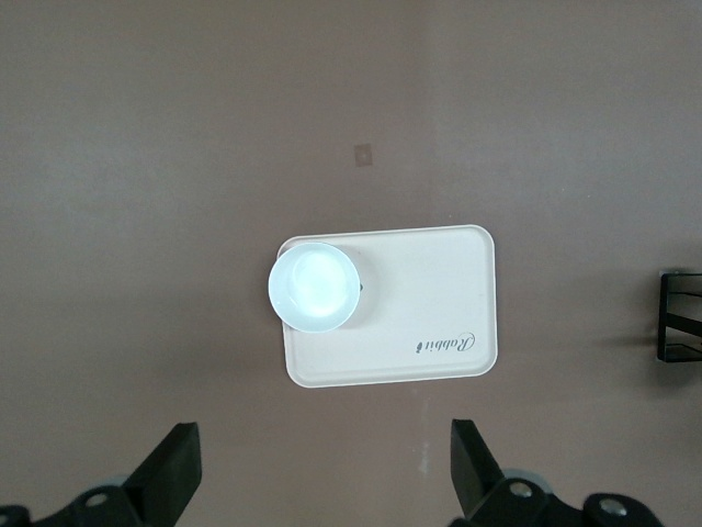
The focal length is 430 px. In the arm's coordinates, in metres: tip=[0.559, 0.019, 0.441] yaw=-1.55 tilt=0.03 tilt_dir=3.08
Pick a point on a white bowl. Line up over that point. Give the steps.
White bowl: at (313, 280)
Spot straight below the gripper: (347, 278)
Gap right in the picture ≈ -0.047 m
Gap up in the picture ≈ -0.004 m
Picture right, in the arm's axes = (cos(yaw), sin(yaw)) = (cos(-1.55), sin(-1.55)) = (0.021, -1.000)
Picture up, in the arm's axes = (-sin(yaw), cos(yaw)) = (1.000, 0.021)
Move = gap right × picture right + gap up × picture up = -0.047 × (0.021, -1.000) + (-0.004) × (1.000, 0.021) = (-0.005, 0.047) m
Goal = tip + move = (0.559, 0.019) + (-0.005, 0.047) = (0.554, 0.066) m
Distance to move = √((-0.005)² + 0.047²) = 0.047 m
Lined up to begin with (within 0.02 m)? 0.047 ≥ 0.02, so no
